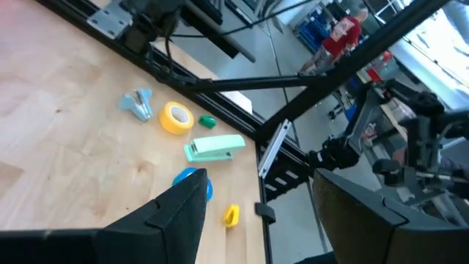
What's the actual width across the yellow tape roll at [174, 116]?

6cm

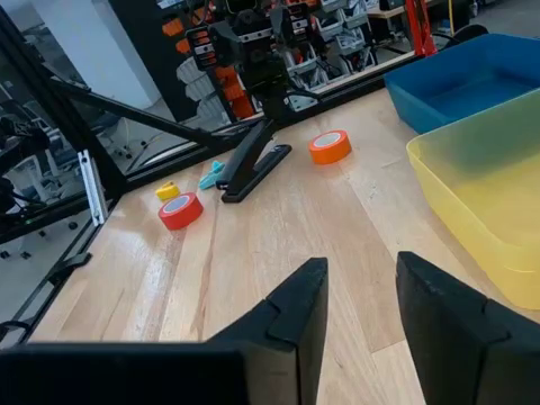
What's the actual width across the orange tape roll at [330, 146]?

5cm

